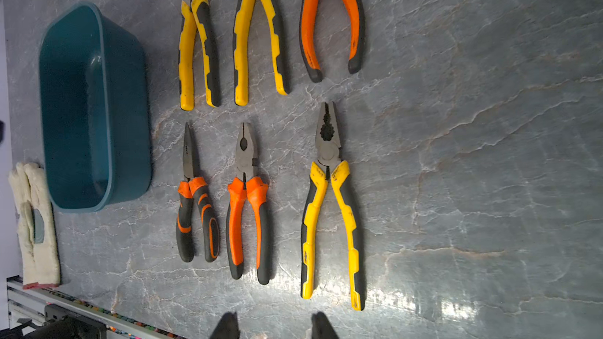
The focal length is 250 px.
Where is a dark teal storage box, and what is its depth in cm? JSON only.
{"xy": [92, 108], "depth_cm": 39.6}
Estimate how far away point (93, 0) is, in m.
0.40
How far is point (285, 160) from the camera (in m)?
0.26
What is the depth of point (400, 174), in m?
0.21
